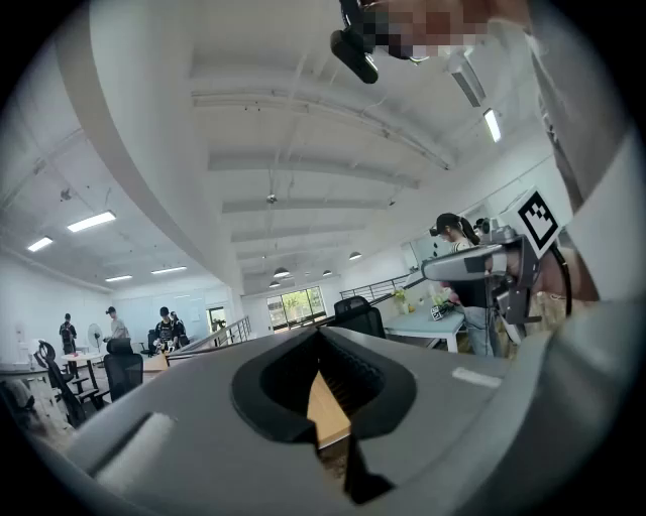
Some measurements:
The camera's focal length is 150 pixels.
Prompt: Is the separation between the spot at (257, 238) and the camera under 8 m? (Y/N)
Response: Y

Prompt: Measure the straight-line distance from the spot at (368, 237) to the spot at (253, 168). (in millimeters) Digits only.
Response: 5955

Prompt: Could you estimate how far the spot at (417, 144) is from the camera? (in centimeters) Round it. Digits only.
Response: 241

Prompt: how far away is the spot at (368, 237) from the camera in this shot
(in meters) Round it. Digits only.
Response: 7.12

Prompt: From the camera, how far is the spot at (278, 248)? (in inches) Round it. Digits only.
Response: 252

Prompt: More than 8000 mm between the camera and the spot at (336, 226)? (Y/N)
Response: N

